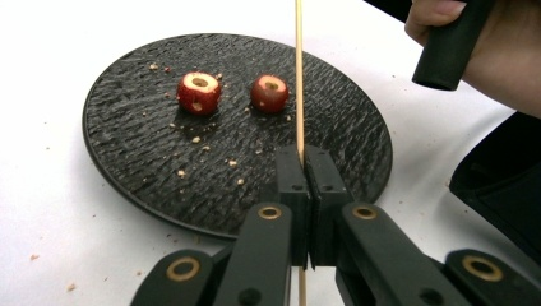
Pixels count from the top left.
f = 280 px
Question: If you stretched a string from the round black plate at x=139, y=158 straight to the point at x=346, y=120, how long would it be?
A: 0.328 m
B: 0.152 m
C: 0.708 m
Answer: B: 0.152 m

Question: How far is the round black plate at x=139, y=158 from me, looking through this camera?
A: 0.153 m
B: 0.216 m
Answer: A: 0.153 m

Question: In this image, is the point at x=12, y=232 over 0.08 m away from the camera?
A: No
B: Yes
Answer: B: Yes

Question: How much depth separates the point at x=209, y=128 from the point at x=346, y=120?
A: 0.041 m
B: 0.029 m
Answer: B: 0.029 m

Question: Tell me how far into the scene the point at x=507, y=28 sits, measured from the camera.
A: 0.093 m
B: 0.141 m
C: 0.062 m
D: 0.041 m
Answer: B: 0.141 m

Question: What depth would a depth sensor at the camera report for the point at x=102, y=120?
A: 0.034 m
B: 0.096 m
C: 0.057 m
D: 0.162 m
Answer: D: 0.162 m

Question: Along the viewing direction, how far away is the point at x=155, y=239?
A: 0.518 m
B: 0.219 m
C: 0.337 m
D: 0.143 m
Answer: D: 0.143 m

